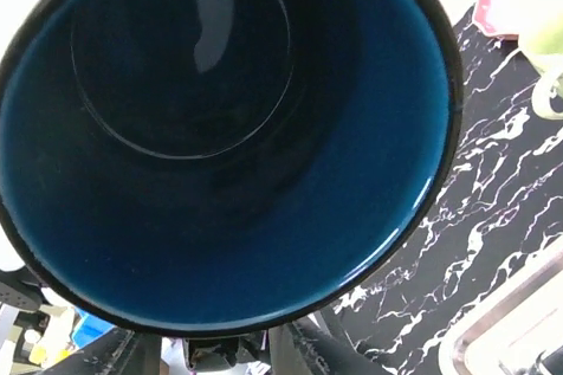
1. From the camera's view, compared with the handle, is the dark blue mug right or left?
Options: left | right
left
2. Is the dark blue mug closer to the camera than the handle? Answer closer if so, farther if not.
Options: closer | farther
closer
